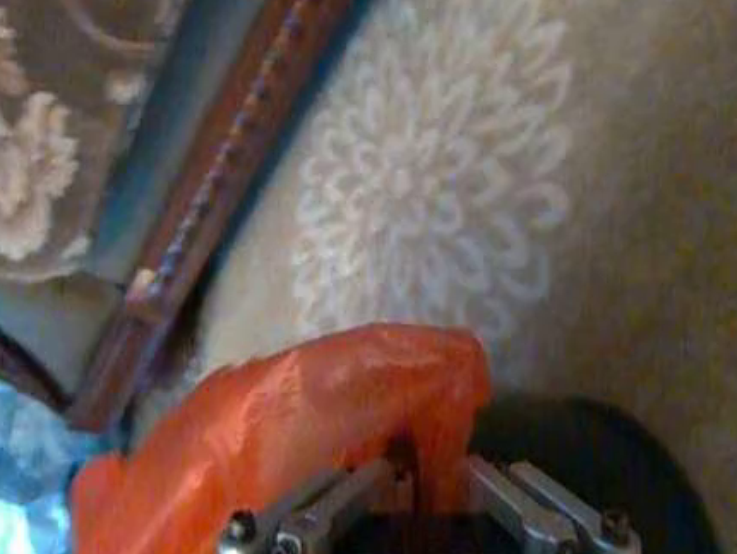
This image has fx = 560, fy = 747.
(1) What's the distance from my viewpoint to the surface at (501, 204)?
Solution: 551 mm
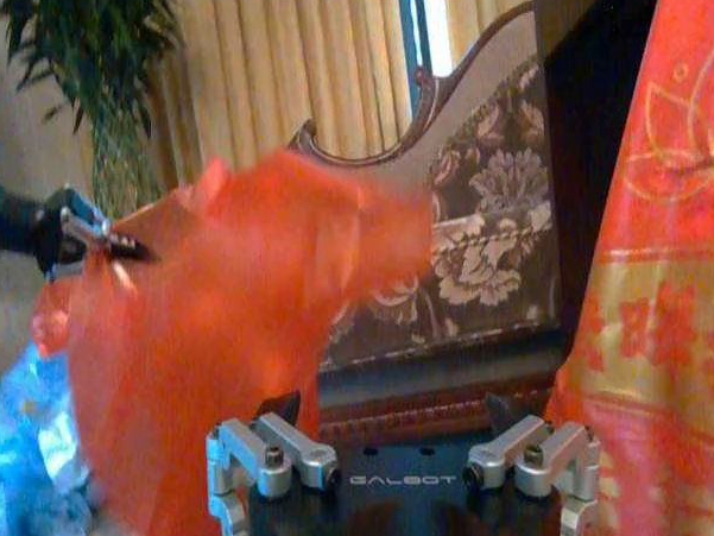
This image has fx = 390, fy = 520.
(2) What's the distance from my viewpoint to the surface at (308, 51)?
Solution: 2398 mm
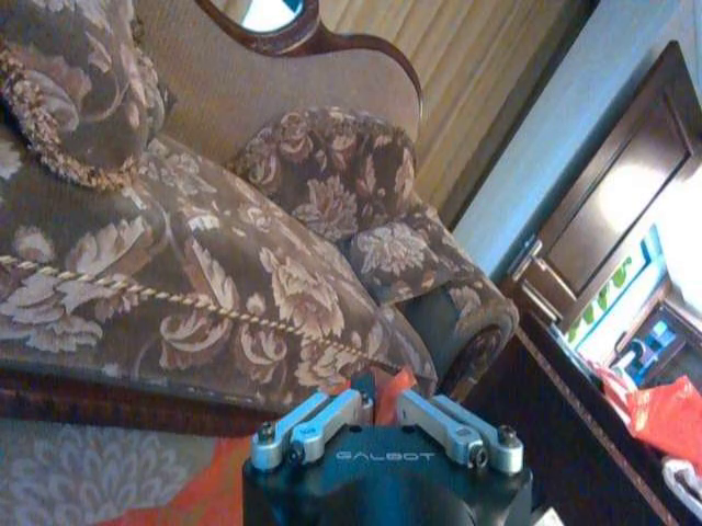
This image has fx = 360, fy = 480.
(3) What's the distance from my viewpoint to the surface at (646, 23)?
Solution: 2044 mm
